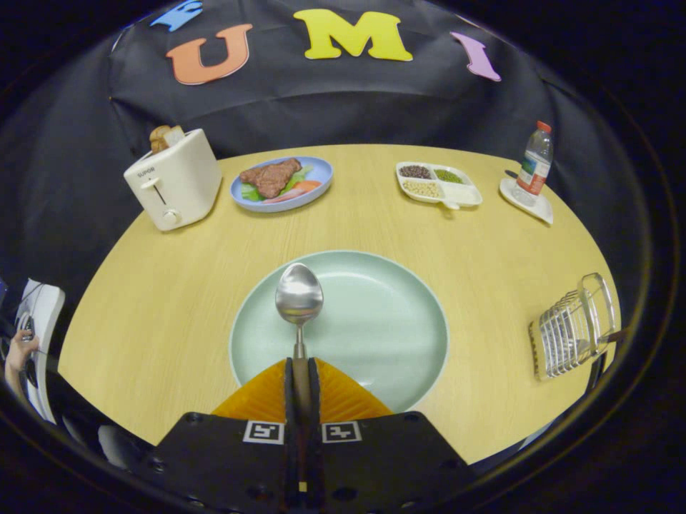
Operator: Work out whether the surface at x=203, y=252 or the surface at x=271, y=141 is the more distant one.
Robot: the surface at x=271, y=141
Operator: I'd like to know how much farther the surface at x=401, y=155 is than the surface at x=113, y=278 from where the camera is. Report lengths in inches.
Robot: 11.5 inches
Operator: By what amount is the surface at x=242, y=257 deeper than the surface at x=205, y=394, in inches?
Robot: 5.4 inches
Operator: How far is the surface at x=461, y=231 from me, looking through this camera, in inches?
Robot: 12.8 inches
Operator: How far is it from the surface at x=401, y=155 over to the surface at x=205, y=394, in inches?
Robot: 26.4 inches
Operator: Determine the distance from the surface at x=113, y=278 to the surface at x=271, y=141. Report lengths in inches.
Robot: 26.8 inches
